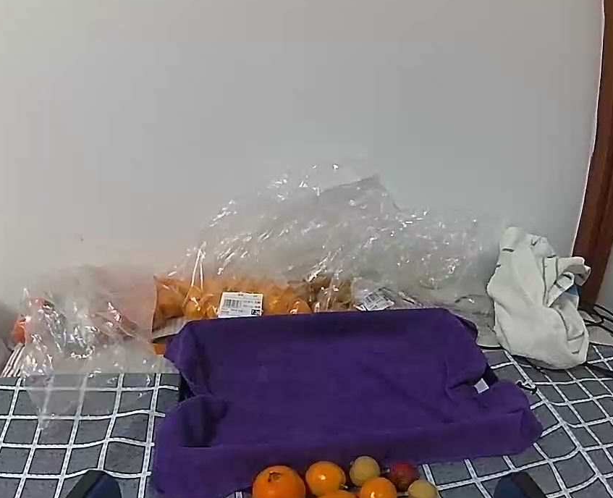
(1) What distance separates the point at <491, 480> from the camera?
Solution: About 33.8 centimetres
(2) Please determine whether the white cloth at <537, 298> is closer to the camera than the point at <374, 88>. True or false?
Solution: True
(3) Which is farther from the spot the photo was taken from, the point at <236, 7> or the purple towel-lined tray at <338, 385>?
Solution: The point at <236, 7>
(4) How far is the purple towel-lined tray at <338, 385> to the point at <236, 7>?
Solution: About 51.2 centimetres
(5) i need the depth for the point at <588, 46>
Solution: About 62.8 centimetres
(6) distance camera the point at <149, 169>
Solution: About 60.5 centimetres
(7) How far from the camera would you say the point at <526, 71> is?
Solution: About 63.7 centimetres
